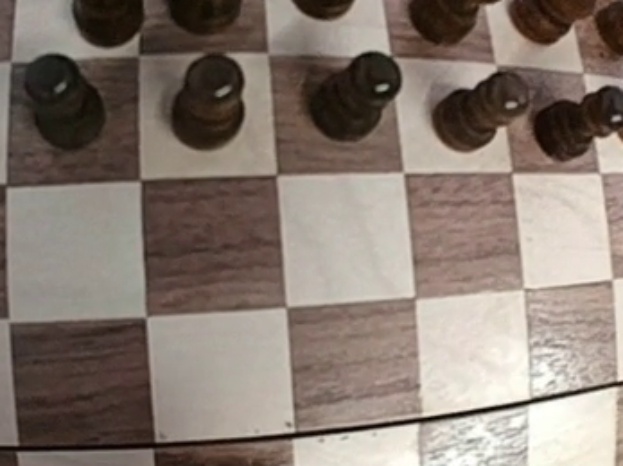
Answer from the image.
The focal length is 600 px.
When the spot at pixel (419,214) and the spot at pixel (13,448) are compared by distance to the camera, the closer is the spot at pixel (13,448).
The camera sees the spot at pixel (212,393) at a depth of 126mm.
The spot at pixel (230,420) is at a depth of 127mm.
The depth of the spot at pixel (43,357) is 119mm.
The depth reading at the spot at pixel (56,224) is 123mm.
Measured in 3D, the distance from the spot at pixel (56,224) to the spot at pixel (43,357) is 29mm.
